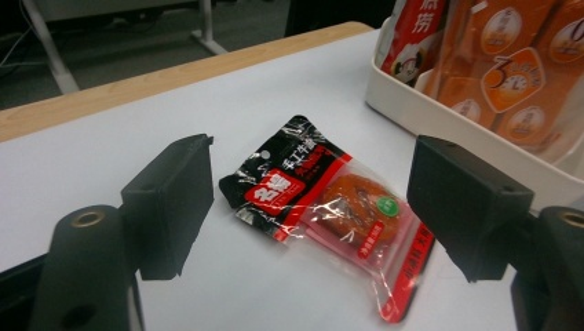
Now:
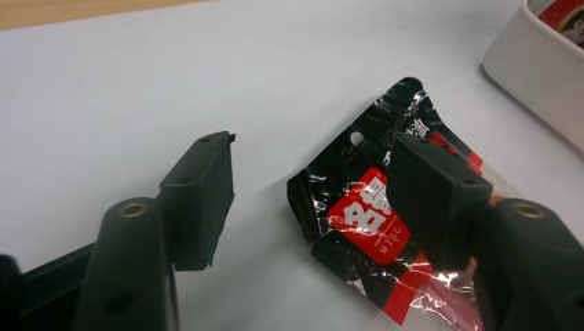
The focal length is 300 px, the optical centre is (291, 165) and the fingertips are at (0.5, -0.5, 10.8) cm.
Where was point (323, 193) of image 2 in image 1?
[243, 184]
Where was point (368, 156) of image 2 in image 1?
[272, 163]
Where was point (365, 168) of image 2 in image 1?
[269, 169]
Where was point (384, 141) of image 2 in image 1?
[283, 153]
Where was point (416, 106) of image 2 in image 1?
[305, 131]
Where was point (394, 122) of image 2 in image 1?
[290, 142]
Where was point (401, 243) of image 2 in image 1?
[285, 203]
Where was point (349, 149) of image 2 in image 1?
[259, 160]
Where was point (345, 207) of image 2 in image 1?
[255, 190]
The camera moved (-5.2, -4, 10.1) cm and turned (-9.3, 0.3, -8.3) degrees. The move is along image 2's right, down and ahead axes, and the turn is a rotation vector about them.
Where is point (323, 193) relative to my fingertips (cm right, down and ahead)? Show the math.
In image 1: (243, 184)
Lens distortion: small
With the camera's turn undone = (243, 184) rotated by (9.3, -0.3, 8.3) degrees = (242, 128)
Shift in x = 242 - 323 = -81 px
Pixels from centre = 242 - 291 = -49 px
Depth = (focal length · move right - pixels from centre · move ahead) / shift = (300 · (-5.2) - (-49) · 10.1) / (-81) = (-1560 - (-494.9)) / (-81) = -1065.1 / (-81) = 13.1 cm
Right of the camera = (x - centre x) · depth / focal length = (323 - 291) · 13.1 / 300 = 1.4 cm
Down from the camera = (y - centre y) · depth / focal length = (193 - 165) · 13.1 / 300 = 1.2 cm
Offset = (right, down, depth) - fingertips = (1.4, 1.2, 13.1) - (0.5, -0.5, 10.8) = (0.9, 1.7, 2.3) cm
Would closing now pinch that exact spot? no
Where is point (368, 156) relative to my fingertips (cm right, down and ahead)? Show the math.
In image 1: (272, 163)
Lens distortion: small
With the camera's turn undone = (272, 163) rotated by (9.3, -0.3, 8.3) degrees = (274, 111)
Shift in x = 274 - 368 = -94 px
Pixels from centre = 274 - 291 = -17 px
Depth = (focal length · move right - pixels from centre · move ahead) / shift = (300 · (-5.2) - (-17) · 10.1) / (-94) = (-1560 - (-171.7)) / (-94) = -1388.3 / (-94) = 14.8 cm
Right of the camera = (x - centre x) · depth / focal length = (368 - 291) · 14.8 / 300 = 3.8 cm
Down from the camera = (y - centre y) · depth / focal length = (156 - 165) · 14.8 / 300 = -0.4 cm
Offset = (right, down, depth) - fingertips = (3.8, -0.4, 14.8) - (0.5, -0.5, 10.8) = (3.3, 0.1, 4.0) cm
Would closing now pinch that exact spot? no
